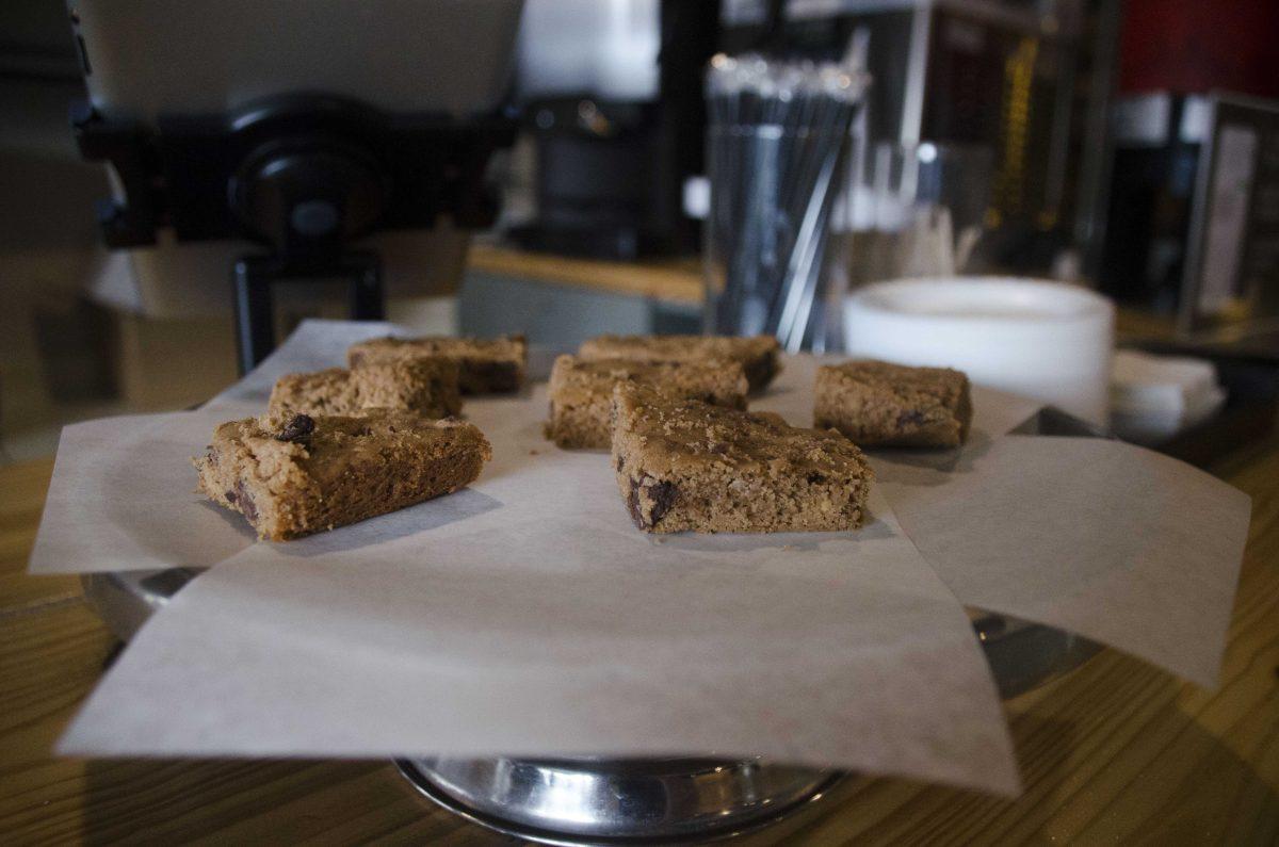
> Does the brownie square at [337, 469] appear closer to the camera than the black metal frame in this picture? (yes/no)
yes
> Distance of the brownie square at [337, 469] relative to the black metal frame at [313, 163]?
around 18.4 cm
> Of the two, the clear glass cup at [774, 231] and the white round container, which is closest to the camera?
the white round container
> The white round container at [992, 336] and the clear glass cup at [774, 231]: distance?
around 18.3 cm
